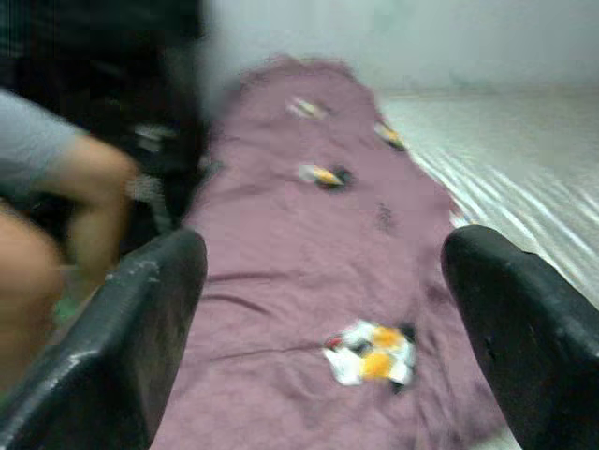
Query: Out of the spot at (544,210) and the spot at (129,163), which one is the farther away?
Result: the spot at (129,163)
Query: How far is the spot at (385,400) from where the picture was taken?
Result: 37.1 centimeters
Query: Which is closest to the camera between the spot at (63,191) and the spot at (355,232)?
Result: the spot at (355,232)
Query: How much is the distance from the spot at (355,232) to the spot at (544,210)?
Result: 39.7 centimeters
